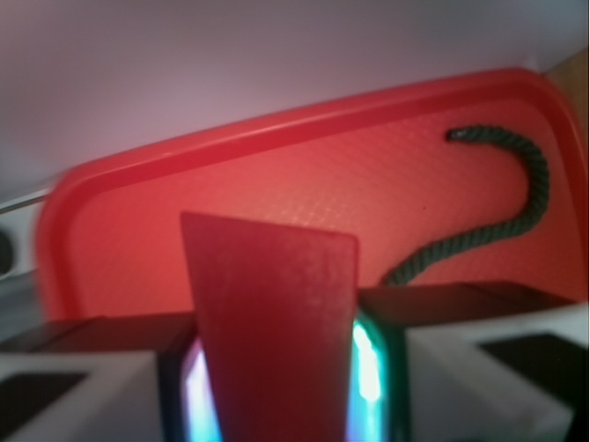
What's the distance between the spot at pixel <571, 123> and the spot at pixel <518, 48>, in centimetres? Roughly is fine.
8
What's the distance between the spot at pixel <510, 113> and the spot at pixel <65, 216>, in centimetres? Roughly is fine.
33
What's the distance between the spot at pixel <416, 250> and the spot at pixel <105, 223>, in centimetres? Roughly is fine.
21
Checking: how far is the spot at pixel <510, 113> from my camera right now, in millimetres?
217
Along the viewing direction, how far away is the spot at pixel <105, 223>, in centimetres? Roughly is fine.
20
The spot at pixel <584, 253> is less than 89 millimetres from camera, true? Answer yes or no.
no
